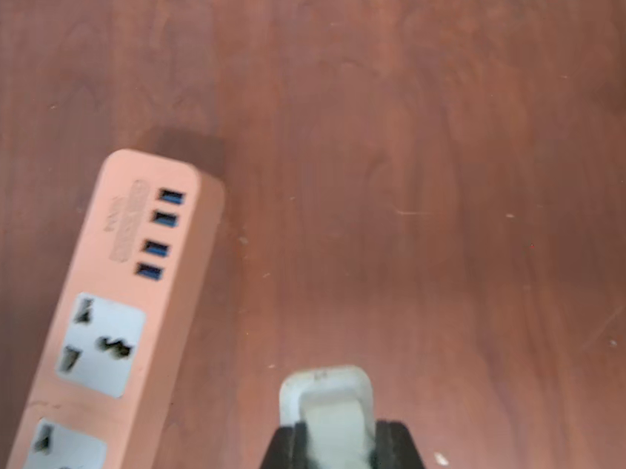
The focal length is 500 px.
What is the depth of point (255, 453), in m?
0.23
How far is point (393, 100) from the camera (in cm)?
25.3
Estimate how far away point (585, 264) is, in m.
0.22
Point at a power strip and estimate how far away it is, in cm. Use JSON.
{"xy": [98, 401], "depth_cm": 20.8}
